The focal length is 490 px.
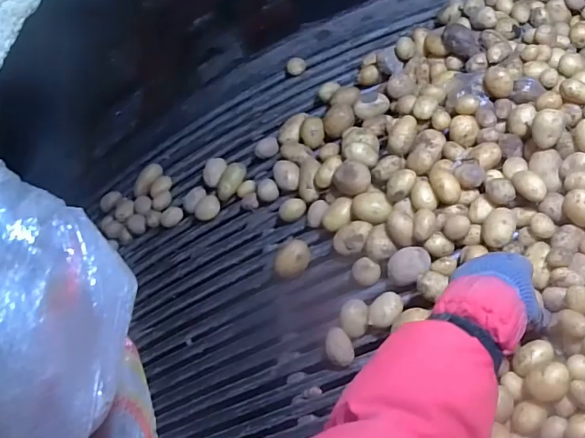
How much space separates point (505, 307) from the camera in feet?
1.22

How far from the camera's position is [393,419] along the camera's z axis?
0.31 meters

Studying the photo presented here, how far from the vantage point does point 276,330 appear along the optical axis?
2.319 ft

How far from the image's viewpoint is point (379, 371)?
13.45 inches

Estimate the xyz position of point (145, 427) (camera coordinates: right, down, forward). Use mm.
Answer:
(-75, 87, 205)

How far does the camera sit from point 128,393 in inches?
8.72

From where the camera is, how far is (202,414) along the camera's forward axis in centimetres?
72.6

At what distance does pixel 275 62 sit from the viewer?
1.00 metres

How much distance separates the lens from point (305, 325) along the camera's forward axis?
685 millimetres

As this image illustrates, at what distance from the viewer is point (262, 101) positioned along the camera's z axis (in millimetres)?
992
